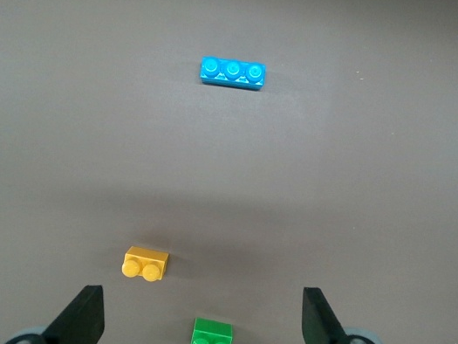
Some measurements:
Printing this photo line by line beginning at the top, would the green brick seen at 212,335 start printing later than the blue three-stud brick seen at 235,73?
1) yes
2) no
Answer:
1
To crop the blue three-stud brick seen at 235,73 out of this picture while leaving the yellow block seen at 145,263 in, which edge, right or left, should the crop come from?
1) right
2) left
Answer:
1
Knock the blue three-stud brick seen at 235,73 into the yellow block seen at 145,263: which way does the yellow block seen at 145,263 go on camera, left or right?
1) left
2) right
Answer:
1
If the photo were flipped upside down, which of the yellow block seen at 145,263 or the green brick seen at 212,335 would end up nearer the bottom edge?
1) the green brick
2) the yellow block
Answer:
2
